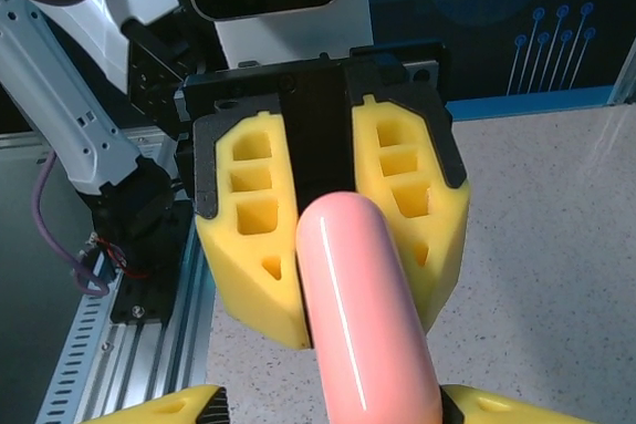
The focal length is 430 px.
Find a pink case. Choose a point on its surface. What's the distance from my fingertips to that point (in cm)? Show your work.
Where the fingertips would meet: pixel (328, 407), depth ≈ 9.3 cm
Pink case: pixel (378, 378), depth ≈ 7.3 cm
Forward = object depth - fingertip depth = 7.3 - 9.3 = -2.0 cm
Right of the fingertips ≈ 0.8 cm
Down from the fingertips ≈ -1.2 cm
Total distance = √(forward² + right² + down²) = √((-2.0)² + 0.8² + (-1.2)²) = 2.5 cm
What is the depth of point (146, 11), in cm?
24.2
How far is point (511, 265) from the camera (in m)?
0.515
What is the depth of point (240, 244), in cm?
10.4
